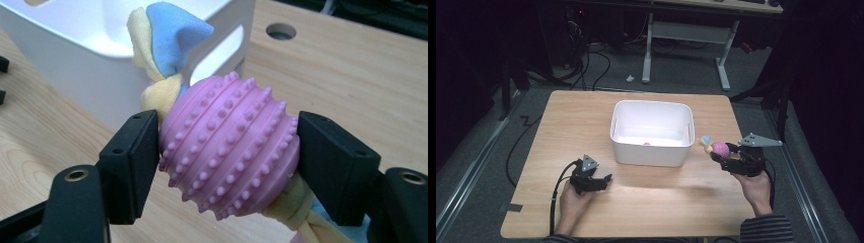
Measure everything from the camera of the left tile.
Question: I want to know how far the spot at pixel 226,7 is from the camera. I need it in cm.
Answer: Estimated at 18.3 cm.

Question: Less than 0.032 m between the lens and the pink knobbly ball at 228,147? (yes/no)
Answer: No

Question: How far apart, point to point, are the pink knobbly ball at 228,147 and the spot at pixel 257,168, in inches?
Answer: It's about 0.4 in.

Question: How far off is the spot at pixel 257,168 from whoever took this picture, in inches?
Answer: That's 2.9 in.

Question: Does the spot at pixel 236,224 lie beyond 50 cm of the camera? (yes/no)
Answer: No

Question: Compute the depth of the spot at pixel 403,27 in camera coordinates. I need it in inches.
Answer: I'd estimate 60.6 in.

